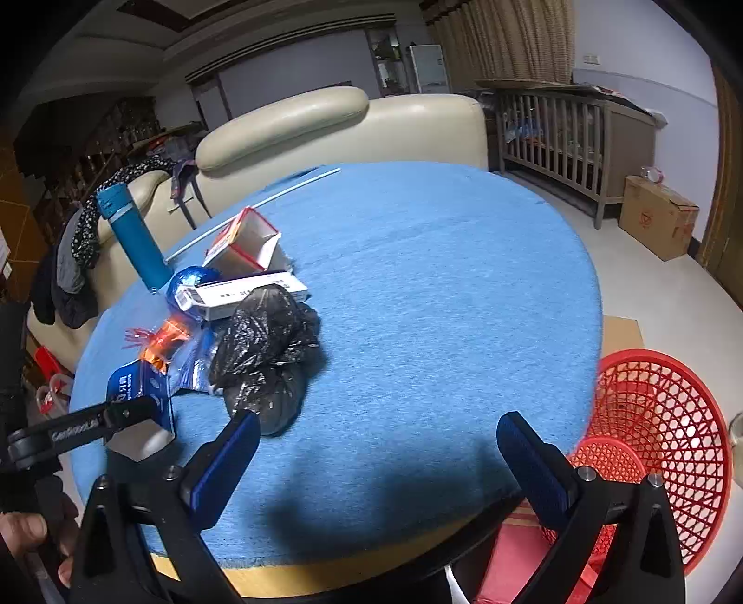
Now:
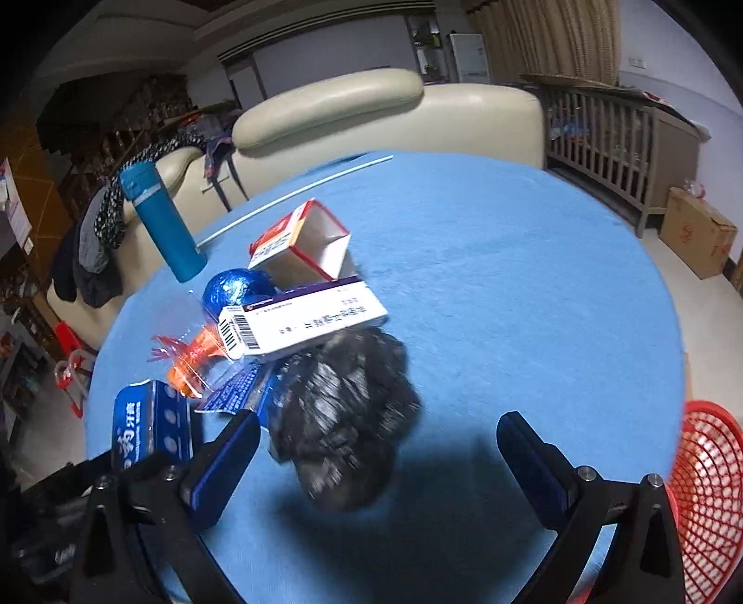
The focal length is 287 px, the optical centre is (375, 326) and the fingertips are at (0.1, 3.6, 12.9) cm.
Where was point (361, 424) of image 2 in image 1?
[266, 352]
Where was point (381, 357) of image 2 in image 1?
[285, 307]
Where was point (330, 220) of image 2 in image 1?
[263, 222]
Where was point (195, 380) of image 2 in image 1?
[161, 361]
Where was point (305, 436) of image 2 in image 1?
[226, 366]
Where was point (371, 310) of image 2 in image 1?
[293, 287]
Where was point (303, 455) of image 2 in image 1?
[225, 380]
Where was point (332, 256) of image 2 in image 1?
[265, 252]
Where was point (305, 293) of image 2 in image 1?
[242, 277]
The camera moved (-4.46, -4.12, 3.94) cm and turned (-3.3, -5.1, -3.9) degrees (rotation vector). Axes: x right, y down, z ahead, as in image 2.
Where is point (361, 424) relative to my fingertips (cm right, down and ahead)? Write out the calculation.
Match in image 1: (266, 352)
Lens distortion: small
Corrected for the turn = (266, 352) rotated by (3.3, 5.1, 3.9) degrees = (294, 329)
Disparity in y = 329 - 424 = -95 px
Pixels from centre = 329 - 326 = 3 px
Depth = (focal length · move down - pixels from centre · move ahead) / disparity = (287 · (-4.12) - 3 · 3.94) / (-95) = (-1182.44 - 11.82) / (-95) = -1194.26 / (-95) = 12.6 cm
Right of the camera = (x - centre x) · depth / focal length = (361 - 375) · 12.6 / 287 = -0.6 cm
Down from the camera = (y - centre y) · depth / focal length = (424 - 326) · 12.6 / 287 = 4.3 cm
From the fingertips = (right, down, depth) - fingertips = (-0.6, 4.3, 12.6) - (0.1, 3.6, 12.9) = (-0.7, 0.7, -0.3) cm
Would the fingertips close on that exact spot? yes
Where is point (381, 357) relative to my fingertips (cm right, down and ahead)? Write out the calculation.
Match in image 1: (285, 307)
Lens distortion: small
Corrected for the turn = (285, 307) rotated by (3.3, 5.1, 3.9) degrees = (314, 286)
Disparity in y = 286 - 357 = -71 px
Pixels from centre = 286 - 326 = -40 px
Depth = (focal length · move down - pixels from centre · move ahead) / disparity = (287 · (-4.12) - (-40) · 3.94) / (-71) = (-1182.44 - (-157.6)) / (-71) = -1024.84 / (-71) = 14.4 cm
Right of the camera = (x - centre x) · depth / focal length = (381 - 375) · 14.4 / 287 = 0.3 cm
Down from the camera = (y - centre y) · depth / focal length = (357 - 326) · 14.4 / 287 = 1.6 cm
From the fingertips = (right, down, depth) - fingertips = (0.3, 1.6, 14.4) - (0.1, 3.6, 12.9) = (0.2, -2.0, 1.5) cm
Would the fingertips close on that exact spot? no
